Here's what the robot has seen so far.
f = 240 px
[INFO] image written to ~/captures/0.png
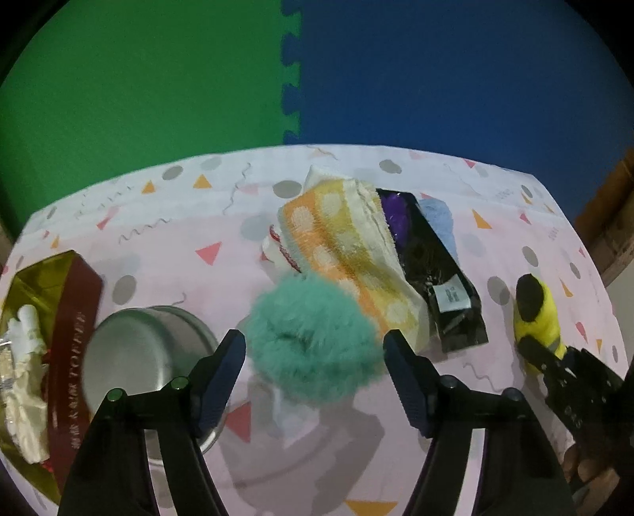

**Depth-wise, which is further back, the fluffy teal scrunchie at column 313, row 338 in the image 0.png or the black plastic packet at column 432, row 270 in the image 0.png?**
black plastic packet

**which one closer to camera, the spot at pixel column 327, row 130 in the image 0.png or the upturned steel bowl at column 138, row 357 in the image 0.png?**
upturned steel bowl at column 138, row 357 in the image 0.png

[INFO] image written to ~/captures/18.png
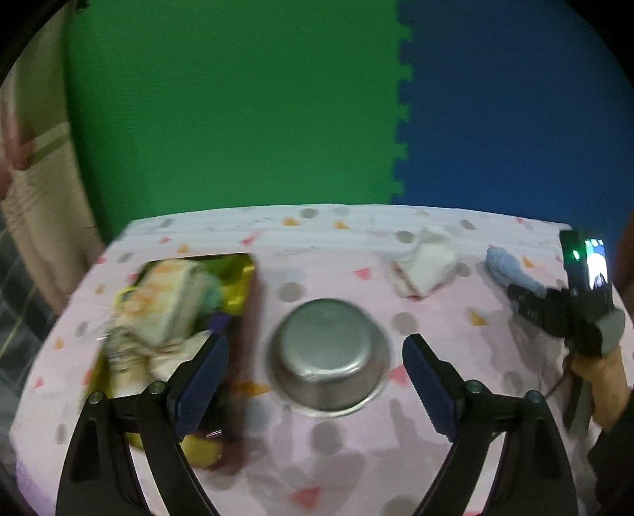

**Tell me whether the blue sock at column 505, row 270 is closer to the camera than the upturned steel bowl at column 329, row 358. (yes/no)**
No.

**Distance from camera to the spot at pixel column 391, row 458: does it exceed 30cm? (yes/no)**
No.

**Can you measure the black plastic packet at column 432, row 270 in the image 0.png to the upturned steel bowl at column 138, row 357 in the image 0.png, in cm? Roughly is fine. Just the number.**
19

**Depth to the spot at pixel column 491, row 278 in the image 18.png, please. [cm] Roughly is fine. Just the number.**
29

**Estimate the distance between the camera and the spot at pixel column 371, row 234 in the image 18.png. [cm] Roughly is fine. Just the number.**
37

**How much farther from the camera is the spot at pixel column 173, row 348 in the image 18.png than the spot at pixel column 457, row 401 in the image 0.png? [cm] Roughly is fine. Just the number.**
13

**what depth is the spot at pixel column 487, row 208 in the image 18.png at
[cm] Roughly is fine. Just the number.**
41

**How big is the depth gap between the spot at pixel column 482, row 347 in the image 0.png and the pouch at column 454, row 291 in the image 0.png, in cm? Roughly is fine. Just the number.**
4

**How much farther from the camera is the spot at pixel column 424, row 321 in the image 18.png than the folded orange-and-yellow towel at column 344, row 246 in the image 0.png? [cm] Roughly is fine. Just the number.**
11

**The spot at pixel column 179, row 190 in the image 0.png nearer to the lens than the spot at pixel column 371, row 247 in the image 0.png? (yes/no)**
No.

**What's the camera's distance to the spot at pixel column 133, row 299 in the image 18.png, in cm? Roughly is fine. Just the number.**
19

